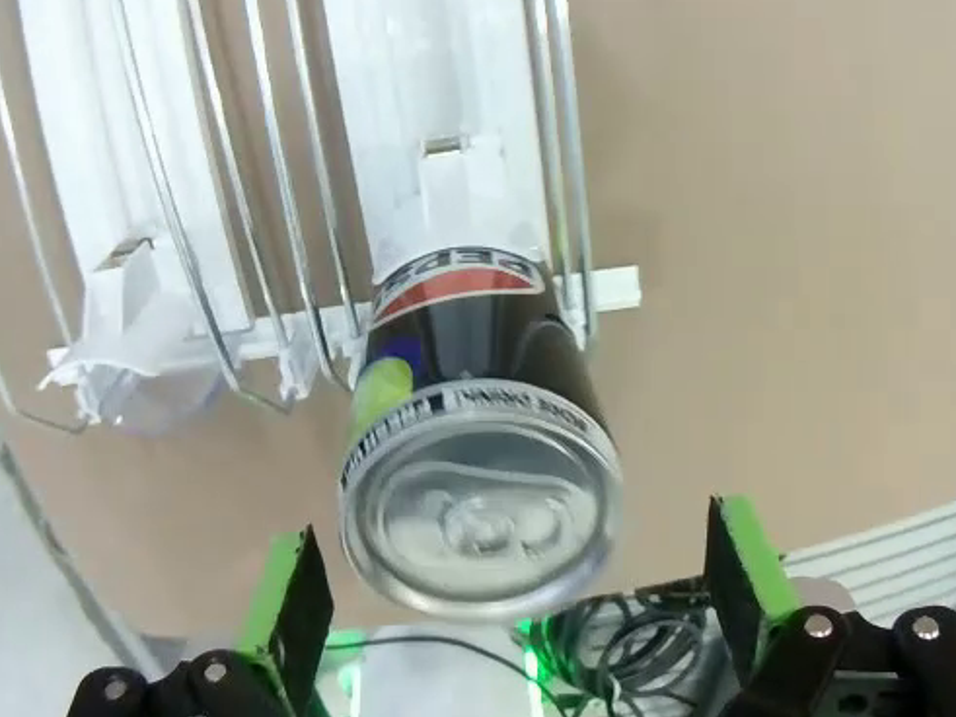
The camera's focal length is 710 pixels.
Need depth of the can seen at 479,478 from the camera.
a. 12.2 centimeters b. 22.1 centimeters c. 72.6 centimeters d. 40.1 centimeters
a
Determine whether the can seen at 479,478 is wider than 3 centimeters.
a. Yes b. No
a
